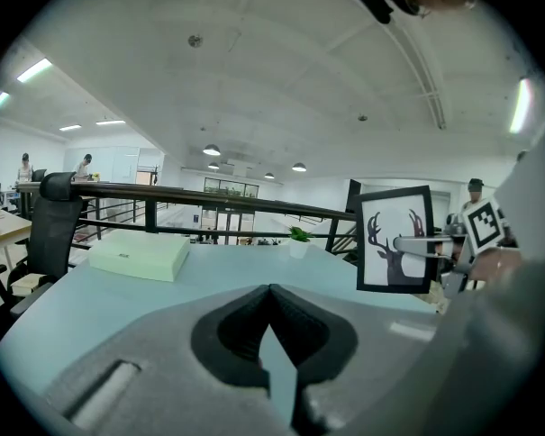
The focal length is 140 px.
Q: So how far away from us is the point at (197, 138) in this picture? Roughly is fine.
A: Approximately 13 feet.
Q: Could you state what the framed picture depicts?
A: The framed picture depicts a dark deer with large antlers against a white background.
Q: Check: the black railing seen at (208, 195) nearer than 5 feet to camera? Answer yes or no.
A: Yes.
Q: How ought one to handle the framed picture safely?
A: It should be held firmly by its frame and kept upright to avoid dropping it or marking the image.
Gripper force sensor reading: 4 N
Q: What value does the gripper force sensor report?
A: 4 N
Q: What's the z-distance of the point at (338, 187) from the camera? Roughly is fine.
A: Approximately 15 feet.
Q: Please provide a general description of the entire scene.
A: The photo shows a bright indoor space with a white ceiling, hanging lamps and a dark railing, viewed from just above a light blue table. On the table are a pale green box, a small potted plant and a black-framed picture that is touched by another gripper. A black office chair stands to the left, and some people are visible in the background.
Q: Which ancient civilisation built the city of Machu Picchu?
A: The Inca civilisation
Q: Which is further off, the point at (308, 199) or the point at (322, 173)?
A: The point at (308, 199).
